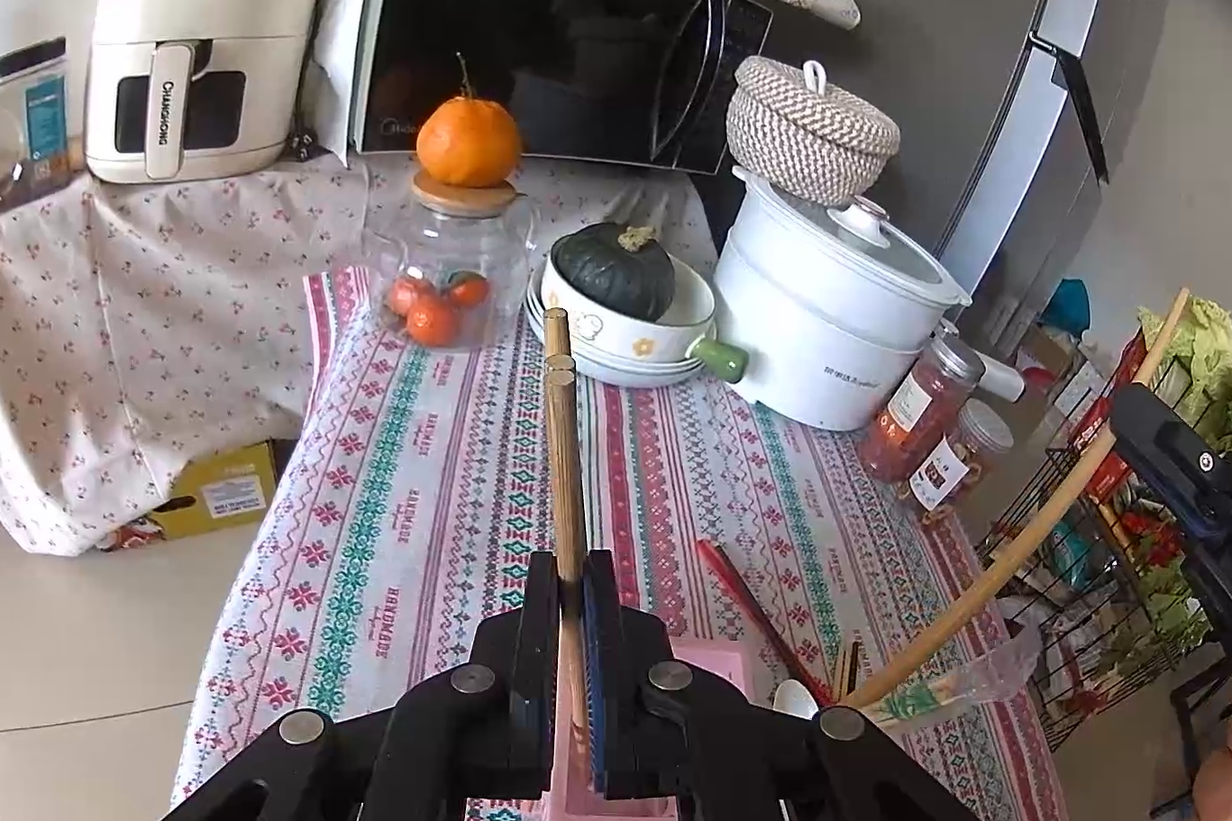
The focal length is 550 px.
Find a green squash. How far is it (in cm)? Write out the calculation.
Location: (611, 264)
Edges: (555, 244), (674, 283)
Apparent size = sqrt((674 - 555)^2 + (283 - 244)^2) = 125 px
Physical size: about 10.5 cm
Distance from the camera = focal length * physical size / apparent size = 550 * 10.5 / 125 = 46.2 cm
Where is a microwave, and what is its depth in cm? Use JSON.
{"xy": [611, 41], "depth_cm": 47.1}
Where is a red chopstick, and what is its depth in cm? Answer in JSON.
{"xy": [711, 552], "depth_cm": 36.5}
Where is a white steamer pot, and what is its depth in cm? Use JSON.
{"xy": [831, 300], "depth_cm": 40.8}
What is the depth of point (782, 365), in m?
0.464
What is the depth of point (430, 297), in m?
0.442
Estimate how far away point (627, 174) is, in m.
0.649
